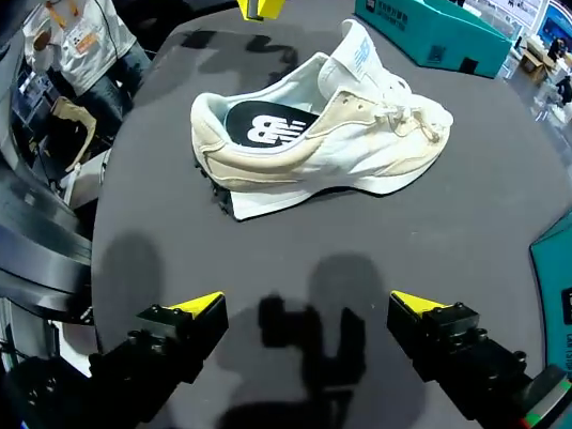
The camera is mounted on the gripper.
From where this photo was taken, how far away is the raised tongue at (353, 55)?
4.7 inches
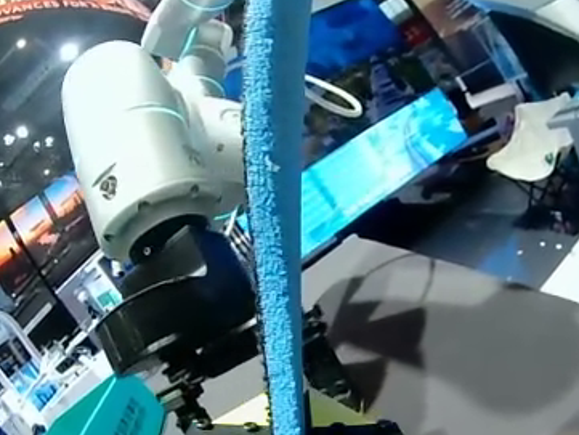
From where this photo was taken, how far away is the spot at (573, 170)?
65.6 inches
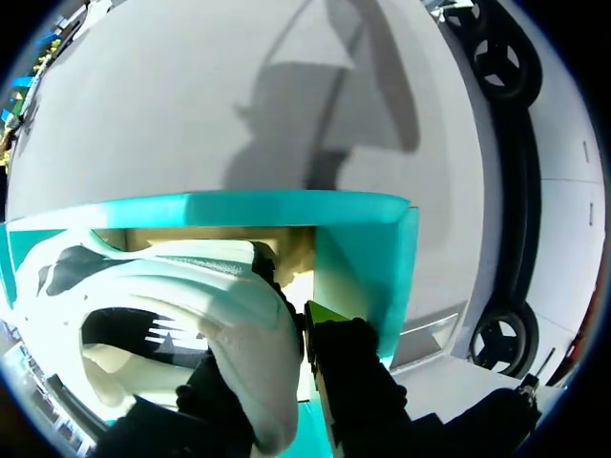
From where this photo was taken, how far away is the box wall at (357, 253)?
3.5 inches
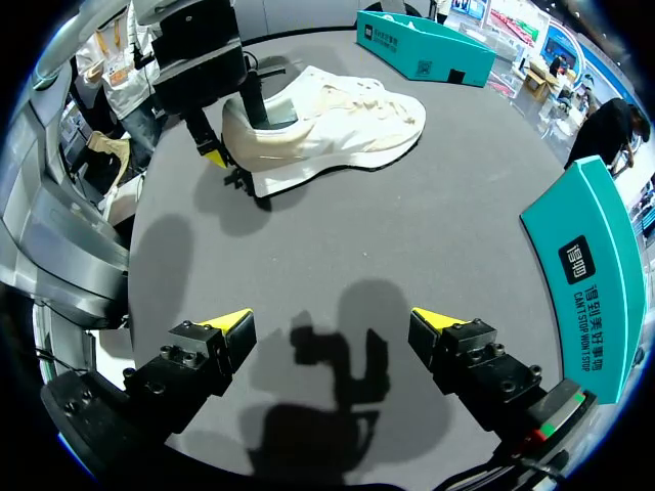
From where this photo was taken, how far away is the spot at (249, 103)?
7.2 inches
